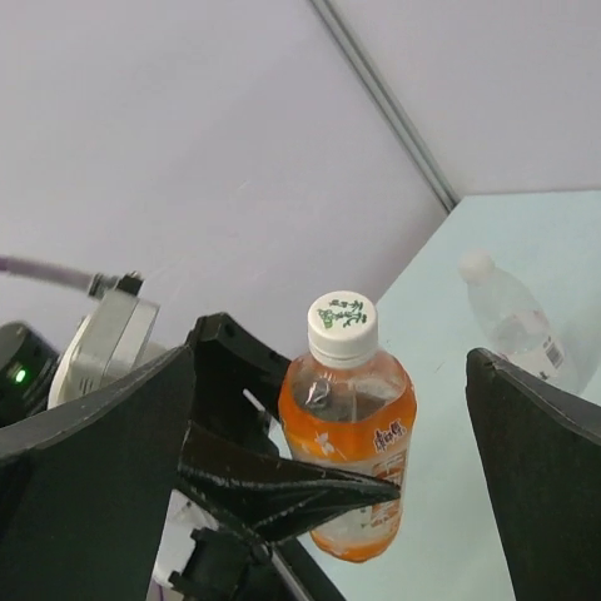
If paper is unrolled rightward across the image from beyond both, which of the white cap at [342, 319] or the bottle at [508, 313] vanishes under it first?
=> The white cap
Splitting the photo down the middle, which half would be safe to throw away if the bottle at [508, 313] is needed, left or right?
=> Left
